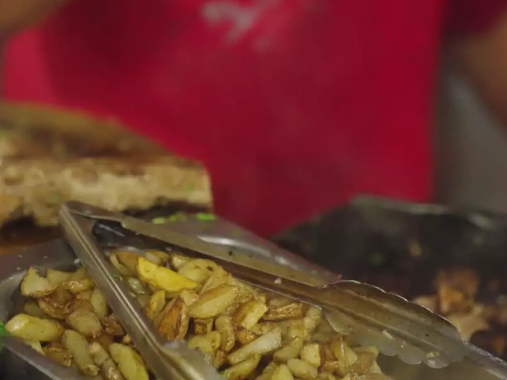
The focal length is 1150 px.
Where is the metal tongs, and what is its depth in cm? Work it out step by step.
Position in the image: (262, 273)
Opposite edges: (77, 254), (466, 348)
Span in the image = √((466 − 77)² + (348 − 254)²) = 400 px
Real span ≈ 26.9 cm
Depth = focal length × real span / span in the image = 1150 × 26.9 / 400 = 77.3 cm
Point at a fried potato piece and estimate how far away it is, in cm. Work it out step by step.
Position in the image: (163, 276)
Opposite edges: (137, 267), (195, 289)
Span in the image = √((195 − 137)² + (289 − 267)²) = 62 px
Real span ≈ 4.3 cm
Depth = focal length × real span / span in the image = 1150 × 4.3 / 62 = 79.8 cm
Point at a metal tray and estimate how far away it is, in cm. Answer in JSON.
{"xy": [57, 254], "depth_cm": 82.1}
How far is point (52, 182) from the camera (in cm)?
95.5
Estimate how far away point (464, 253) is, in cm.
105.9
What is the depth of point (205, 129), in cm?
121.5
